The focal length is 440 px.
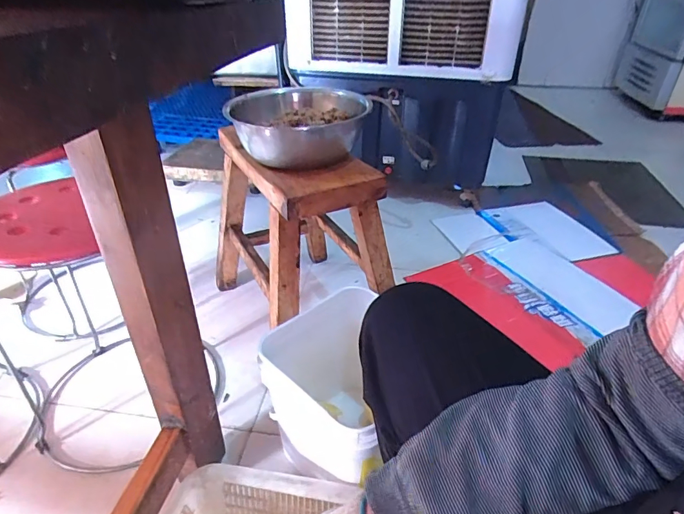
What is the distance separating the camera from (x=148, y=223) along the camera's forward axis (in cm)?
51.0

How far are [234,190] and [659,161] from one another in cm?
198.7

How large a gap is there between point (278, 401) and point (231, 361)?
0.361m

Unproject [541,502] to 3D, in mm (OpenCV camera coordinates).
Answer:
(155, 191, 347)

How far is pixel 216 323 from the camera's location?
43.98 inches

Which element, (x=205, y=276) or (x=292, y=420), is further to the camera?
(x=205, y=276)

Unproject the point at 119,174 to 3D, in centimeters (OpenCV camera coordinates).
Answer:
(-22.3, -8.3, 44.3)

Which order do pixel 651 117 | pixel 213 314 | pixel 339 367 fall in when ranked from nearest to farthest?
1. pixel 339 367
2. pixel 213 314
3. pixel 651 117

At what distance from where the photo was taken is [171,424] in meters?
0.656

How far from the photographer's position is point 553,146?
6.828 feet

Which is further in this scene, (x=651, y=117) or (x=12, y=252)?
(x=651, y=117)

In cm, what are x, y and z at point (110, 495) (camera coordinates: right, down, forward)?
(-39.6, 40.8, 75.9)

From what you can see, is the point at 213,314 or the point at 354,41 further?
the point at 354,41

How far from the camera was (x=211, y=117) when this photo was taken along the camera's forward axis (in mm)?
2028

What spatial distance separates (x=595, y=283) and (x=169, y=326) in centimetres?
126.0

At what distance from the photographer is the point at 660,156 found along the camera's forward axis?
6.805 ft

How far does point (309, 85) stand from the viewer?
4.879 feet

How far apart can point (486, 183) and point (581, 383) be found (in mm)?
1411

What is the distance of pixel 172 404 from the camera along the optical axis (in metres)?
0.633

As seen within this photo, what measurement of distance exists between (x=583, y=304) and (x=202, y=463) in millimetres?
1196

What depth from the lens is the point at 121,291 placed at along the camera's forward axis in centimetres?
52.3

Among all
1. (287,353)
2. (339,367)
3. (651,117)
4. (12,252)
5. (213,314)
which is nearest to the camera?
(12,252)

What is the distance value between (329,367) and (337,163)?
405 millimetres
